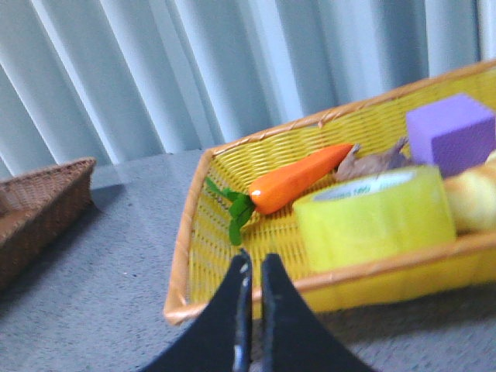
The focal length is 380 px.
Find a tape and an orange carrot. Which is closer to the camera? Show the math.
Tape: pixel (376, 216), depth ≈ 24.1 cm
Orange carrot: pixel (301, 178), depth ≈ 41.7 cm
Compare the depths: 24.1 < 41.7
Closer to the camera: tape
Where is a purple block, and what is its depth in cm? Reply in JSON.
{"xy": [449, 132], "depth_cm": 34.7}
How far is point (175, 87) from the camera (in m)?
0.730
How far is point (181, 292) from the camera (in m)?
0.269
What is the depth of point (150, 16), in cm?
67.4
